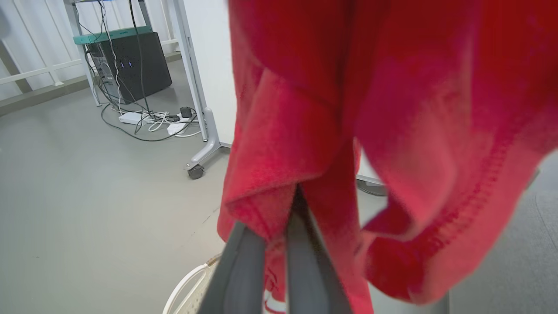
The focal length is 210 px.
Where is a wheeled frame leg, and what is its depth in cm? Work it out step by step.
Pixel: (194, 168)
Edge pixels: (195, 179), (214, 121)
Size in pixels = √((214 − 195)² + (179 − 121)²) = 61 px
Real size ≈ 26.0 cm
Depth = focal length × real size ÷ size in pixels = 210 × 26.0 ÷ 61 = 89.5 cm
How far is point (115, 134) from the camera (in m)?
1.242
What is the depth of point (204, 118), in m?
1.130
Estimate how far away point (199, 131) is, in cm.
123.7
